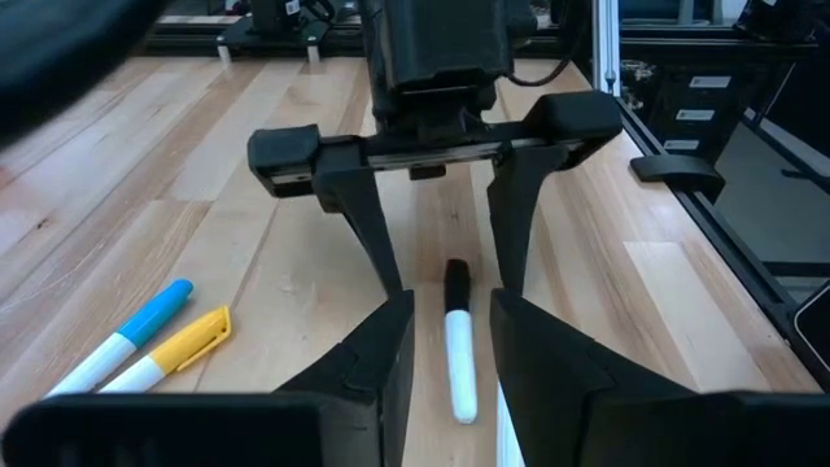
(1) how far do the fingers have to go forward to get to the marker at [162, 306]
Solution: Roughly 8.3 centimetres ahead of the tips.
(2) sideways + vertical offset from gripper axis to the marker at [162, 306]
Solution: Move 13.5 centimetres to the left and 4.6 centimetres down.
